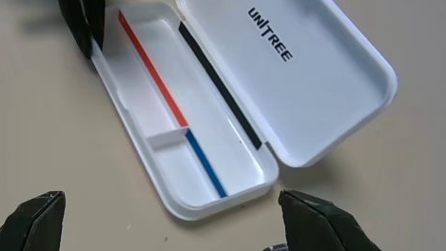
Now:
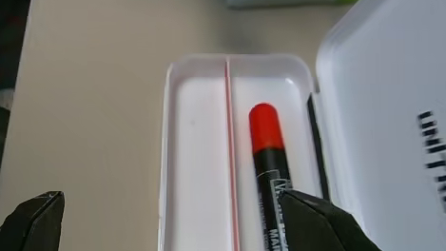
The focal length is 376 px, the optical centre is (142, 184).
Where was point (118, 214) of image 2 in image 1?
[3, 130]
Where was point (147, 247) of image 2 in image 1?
[28, 150]
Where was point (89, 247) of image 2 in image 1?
out of view
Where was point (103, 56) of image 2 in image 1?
out of view
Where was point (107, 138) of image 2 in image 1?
out of view
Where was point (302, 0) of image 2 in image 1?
out of view
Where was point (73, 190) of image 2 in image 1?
out of view
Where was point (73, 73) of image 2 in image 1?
out of view
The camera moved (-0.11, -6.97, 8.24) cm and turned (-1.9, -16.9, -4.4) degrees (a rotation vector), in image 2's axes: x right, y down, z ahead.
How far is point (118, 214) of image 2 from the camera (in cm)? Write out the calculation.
Match in image 1: (3, 130)
Lens distortion: small
Corrected for the turn = (3, 130) rotated by (1.9, 16.9, 4.4) degrees = (124, 115)
Disparity in y = 115 - 214 = -99 px
Pixels from centre = 115 - 184 = -69 px
Depth = (focal length × move down - pixels from centre × move ahead) / disparity = (376 × (-6.97) - (-69) × 8.24) / (-99) = (-2620.72 - (-568.56)) / (-99) = -2052.16 / (-99) = 20.7 cm
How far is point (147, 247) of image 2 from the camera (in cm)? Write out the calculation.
Match in image 1: (28, 150)
Lens distortion: small
Corrected for the turn = (28, 150) rotated by (1.9, 16.9, 4.4) degrees = (145, 135)
Disparity in y = 135 - 247 = -112 px
Pixels from centre = 135 - 184 = -49 px
Depth = (focal length × move down - pixels from centre × move ahead) / disparity = (376 × (-6.97) - (-49) × 8.24) / (-112) = (-2620.72 - (-403.76)) / (-112) = -2216.96 / (-112) = 19.8 cm
